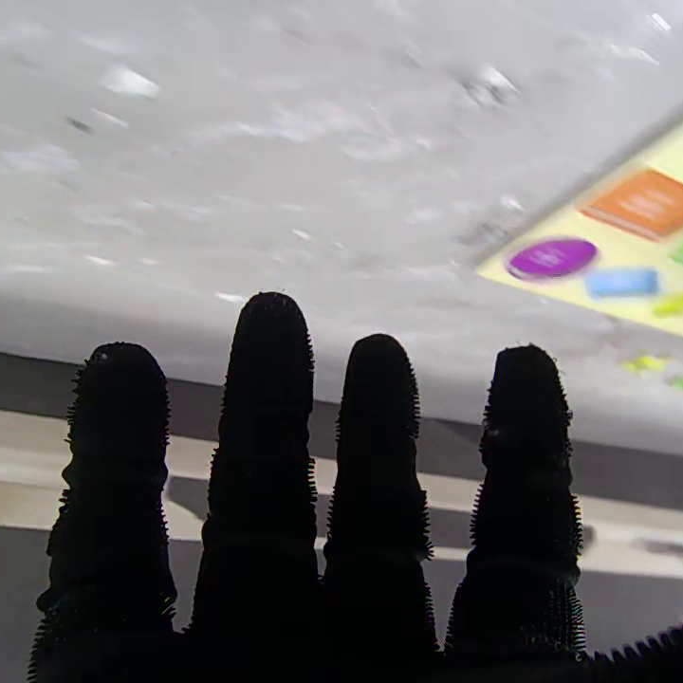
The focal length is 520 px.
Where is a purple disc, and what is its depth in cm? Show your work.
Position in the image: (549, 259)
Edge pixels: (508, 265), (597, 252)
Size in pixels = √((597 - 508)² + (265 - 252)²) = 90 px
Real size ≈ 4.8 cm
Depth = focal length × real size / size in pixels = 520 × 4.8 / 90 = 27.7 cm
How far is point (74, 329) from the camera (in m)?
0.432
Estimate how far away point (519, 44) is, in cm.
17.0
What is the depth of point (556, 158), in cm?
22.1
